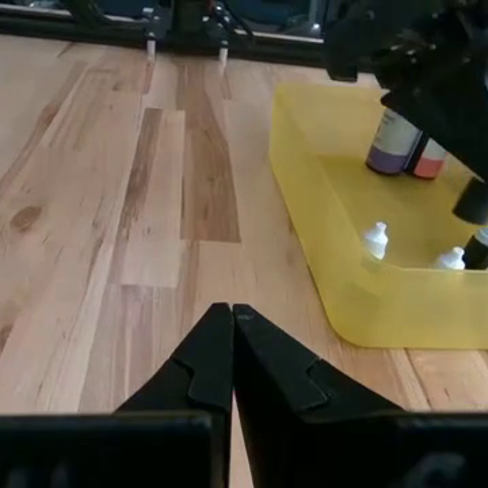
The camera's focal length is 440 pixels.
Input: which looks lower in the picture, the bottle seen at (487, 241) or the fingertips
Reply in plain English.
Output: In the picture, the fingertips appear lower than the bottle seen at (487, 241).
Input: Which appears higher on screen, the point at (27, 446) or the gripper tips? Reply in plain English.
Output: The gripper tips are higher in the picture.
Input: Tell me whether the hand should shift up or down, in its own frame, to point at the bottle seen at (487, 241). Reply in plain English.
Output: You'd move down.
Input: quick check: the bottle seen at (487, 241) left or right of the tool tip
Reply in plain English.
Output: Right, as far as I can tell.
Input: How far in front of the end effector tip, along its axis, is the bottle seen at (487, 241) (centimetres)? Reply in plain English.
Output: 16.3cm in the pointing direction.
